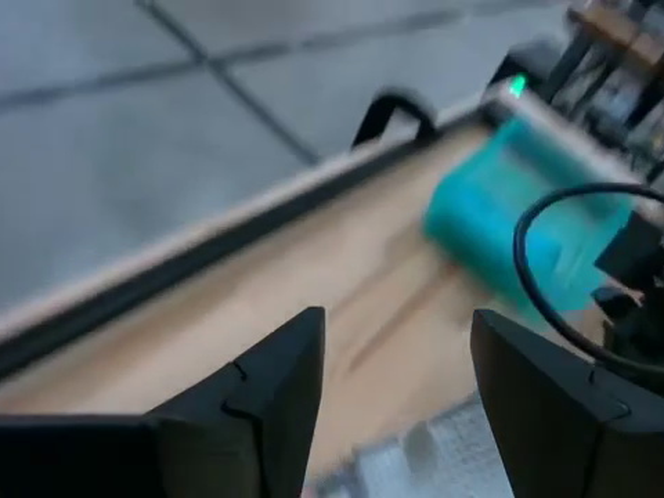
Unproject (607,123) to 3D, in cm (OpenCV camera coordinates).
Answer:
(131.7, -59.8, 203.5)

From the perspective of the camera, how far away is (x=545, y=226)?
55.8 centimetres

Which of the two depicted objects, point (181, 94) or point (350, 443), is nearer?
point (350, 443)

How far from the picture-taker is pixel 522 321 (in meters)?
0.446

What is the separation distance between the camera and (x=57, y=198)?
1.436 meters

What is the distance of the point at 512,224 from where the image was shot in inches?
18.03

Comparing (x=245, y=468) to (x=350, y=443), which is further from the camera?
(x=350, y=443)

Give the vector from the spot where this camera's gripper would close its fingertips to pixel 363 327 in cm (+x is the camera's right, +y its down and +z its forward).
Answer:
(1.0, 4.9, 28.5)

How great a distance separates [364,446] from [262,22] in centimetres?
255.0

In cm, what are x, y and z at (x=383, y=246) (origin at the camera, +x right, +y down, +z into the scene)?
(5.4, -0.2, 45.7)

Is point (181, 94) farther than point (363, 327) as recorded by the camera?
Yes

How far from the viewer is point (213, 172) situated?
1.678m

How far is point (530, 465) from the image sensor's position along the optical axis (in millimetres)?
75

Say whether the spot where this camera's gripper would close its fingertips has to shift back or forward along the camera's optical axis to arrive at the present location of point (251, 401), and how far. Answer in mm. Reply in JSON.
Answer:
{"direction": "back", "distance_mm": 45}

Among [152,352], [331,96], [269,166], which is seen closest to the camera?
[152,352]

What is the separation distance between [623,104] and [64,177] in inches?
89.66

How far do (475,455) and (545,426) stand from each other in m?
0.320

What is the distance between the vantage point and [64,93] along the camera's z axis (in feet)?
5.630

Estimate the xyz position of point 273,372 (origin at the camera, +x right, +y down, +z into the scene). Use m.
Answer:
(-0.009, 0.020, 0.072)

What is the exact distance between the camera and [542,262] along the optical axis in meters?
0.450

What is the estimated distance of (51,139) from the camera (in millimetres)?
1575

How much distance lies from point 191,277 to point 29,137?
4.992 feet

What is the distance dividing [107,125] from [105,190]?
323 mm

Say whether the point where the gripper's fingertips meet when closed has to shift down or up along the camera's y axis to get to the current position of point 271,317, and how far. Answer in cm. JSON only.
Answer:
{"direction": "down", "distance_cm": 3.6}

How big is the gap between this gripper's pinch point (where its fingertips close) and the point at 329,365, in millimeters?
266

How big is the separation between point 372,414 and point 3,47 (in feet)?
6.881

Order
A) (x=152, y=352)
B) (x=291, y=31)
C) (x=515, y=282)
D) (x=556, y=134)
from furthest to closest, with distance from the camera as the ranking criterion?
(x=291, y=31) → (x=556, y=134) → (x=515, y=282) → (x=152, y=352)
